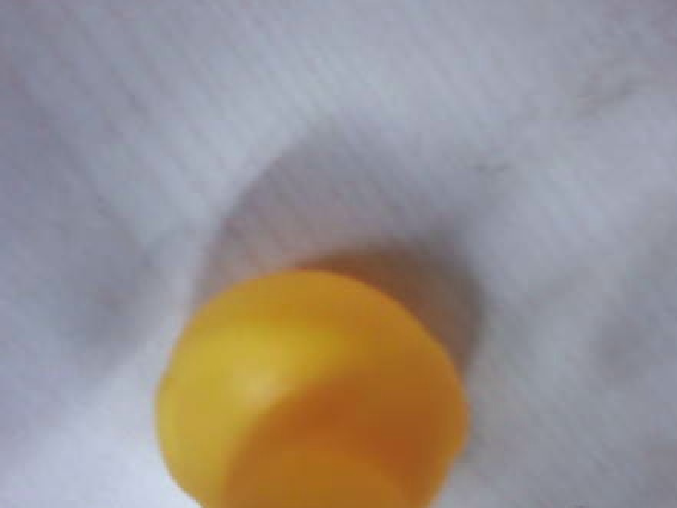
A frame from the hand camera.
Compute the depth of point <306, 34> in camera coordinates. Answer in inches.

Around 3.9 inches.

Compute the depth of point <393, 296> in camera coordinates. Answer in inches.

Around 4.4 inches.

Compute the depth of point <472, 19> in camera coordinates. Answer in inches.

Around 3.7 inches.

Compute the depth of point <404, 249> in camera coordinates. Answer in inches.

Around 4.3 inches.

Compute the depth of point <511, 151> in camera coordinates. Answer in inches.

Around 4.0 inches.

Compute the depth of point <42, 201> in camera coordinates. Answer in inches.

Around 4.4 inches.

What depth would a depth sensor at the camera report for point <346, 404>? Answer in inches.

Roughly 3.6 inches from the viewpoint.

